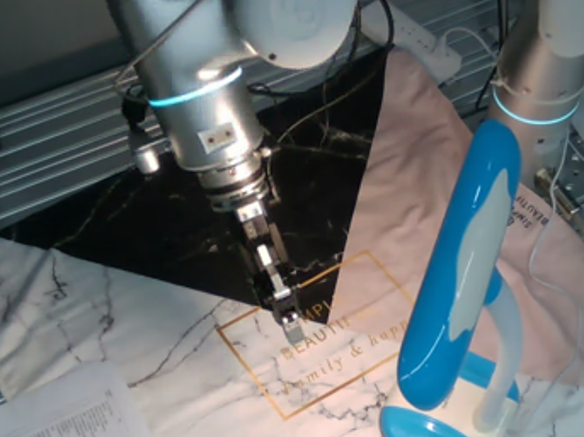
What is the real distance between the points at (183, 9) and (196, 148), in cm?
13.4
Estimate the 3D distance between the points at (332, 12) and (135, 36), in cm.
20.9
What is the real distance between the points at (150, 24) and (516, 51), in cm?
51.1
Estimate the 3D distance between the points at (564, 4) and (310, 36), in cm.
40.4
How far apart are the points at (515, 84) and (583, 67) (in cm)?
9.1
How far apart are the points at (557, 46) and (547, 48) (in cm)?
1.3
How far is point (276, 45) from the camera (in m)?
0.655
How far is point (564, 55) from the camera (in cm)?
99.8
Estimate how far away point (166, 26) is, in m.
0.731
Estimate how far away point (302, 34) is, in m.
0.654
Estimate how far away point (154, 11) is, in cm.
72.4
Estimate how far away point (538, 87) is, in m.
1.050
